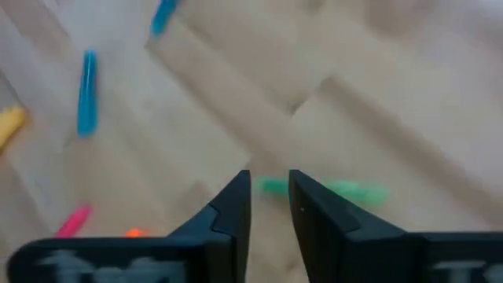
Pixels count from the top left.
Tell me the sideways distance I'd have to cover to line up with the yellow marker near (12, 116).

0.247 metres to the left

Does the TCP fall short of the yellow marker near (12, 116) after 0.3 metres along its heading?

no

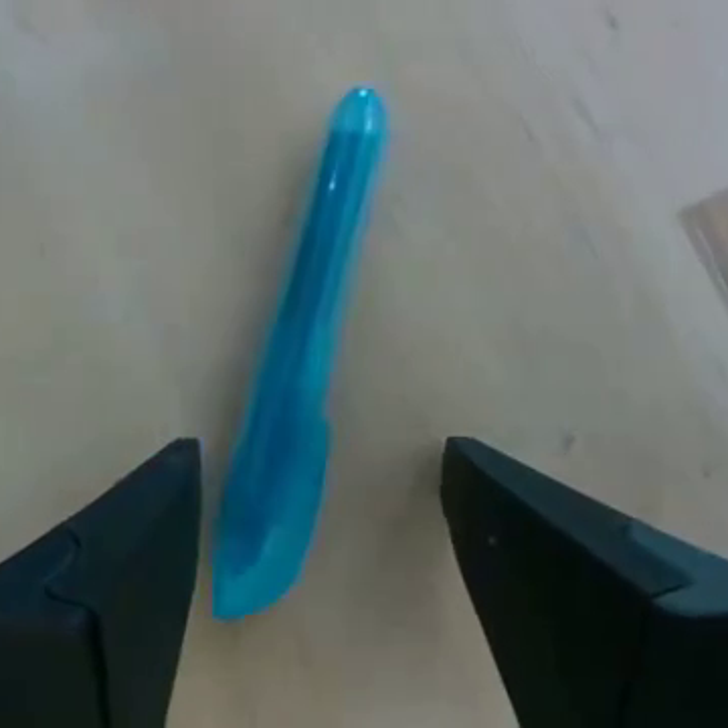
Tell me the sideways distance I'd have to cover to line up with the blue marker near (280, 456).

0.009 metres to the left

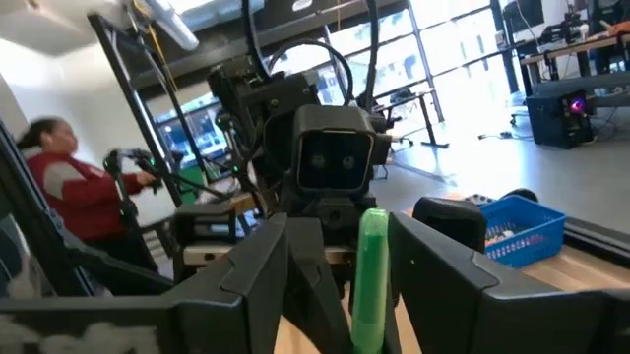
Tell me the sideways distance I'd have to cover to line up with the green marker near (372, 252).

0.010 metres to the right

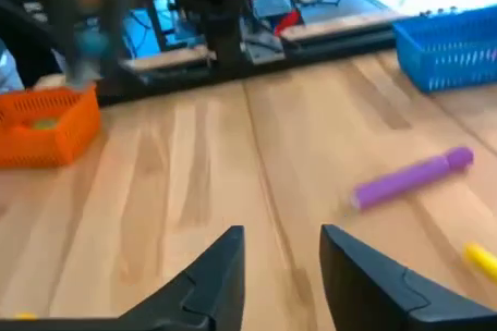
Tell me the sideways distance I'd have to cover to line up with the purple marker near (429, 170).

0.140 metres to the right

